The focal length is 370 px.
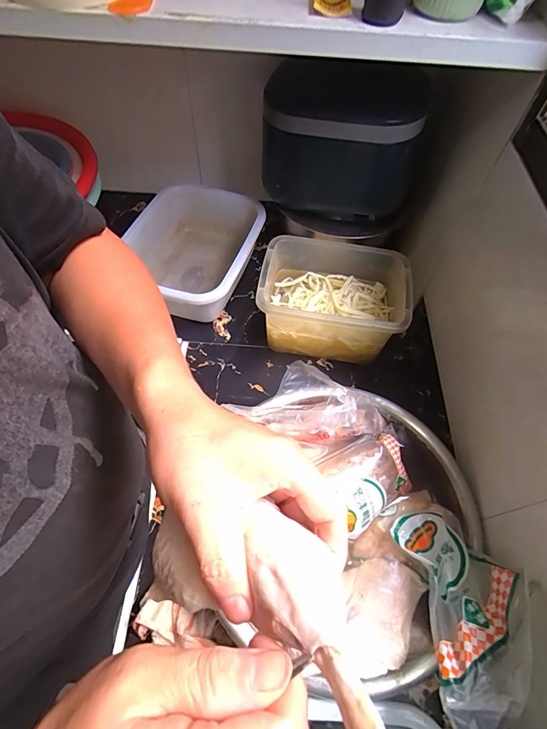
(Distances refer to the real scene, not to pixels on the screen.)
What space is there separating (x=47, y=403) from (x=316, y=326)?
42.7 centimetres

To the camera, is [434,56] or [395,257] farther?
[395,257]

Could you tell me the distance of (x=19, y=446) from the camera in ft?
0.749

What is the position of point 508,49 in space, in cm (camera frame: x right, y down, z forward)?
(17.4, -23.3, 27.3)

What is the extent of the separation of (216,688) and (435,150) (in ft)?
1.852

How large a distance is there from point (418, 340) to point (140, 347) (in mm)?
563

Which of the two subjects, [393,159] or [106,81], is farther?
[106,81]

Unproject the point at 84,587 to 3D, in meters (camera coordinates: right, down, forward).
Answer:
(-0.142, 0.168, 0.276)

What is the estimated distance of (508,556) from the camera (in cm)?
39.9

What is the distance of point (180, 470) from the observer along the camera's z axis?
0.603ft

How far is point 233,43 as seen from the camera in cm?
36.0

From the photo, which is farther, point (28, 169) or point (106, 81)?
point (106, 81)

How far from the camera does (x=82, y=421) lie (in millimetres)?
280

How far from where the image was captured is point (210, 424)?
7.98 inches

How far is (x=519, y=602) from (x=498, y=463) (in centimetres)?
14.0

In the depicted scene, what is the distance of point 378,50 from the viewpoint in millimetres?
312

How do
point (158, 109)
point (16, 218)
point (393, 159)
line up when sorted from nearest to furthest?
point (16, 218), point (393, 159), point (158, 109)

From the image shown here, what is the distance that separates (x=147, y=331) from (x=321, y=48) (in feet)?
1.005

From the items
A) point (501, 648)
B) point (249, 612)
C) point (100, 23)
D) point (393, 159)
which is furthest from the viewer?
point (393, 159)

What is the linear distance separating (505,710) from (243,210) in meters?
0.787

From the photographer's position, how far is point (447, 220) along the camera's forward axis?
1.844 feet

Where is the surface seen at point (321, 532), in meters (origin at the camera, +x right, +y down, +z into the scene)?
(0.026, 0.091, 0.200)

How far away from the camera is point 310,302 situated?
0.671 meters
